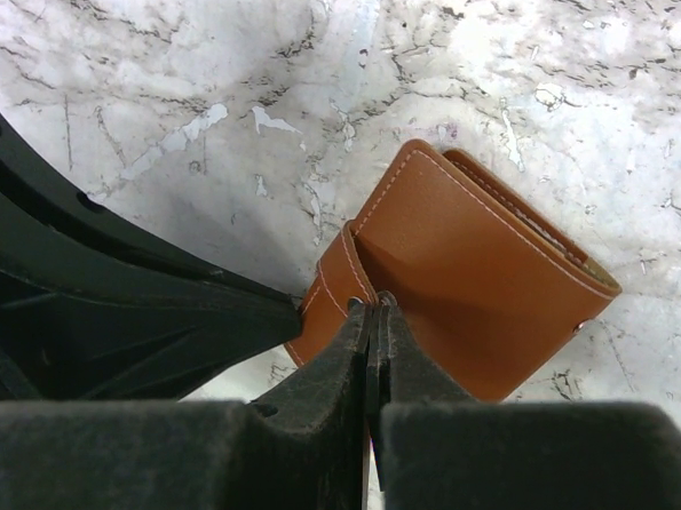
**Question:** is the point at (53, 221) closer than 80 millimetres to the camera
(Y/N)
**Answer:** N

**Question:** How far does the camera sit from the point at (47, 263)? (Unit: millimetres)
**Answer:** That's 129 millimetres.

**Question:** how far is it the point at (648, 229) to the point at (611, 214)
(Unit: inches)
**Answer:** Looks like 0.5 inches.

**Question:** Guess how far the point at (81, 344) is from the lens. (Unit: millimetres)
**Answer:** That's 154 millimetres.

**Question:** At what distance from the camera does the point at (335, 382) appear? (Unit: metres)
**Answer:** 0.087 metres, roughly.

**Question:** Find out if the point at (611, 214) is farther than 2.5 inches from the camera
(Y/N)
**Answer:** Y

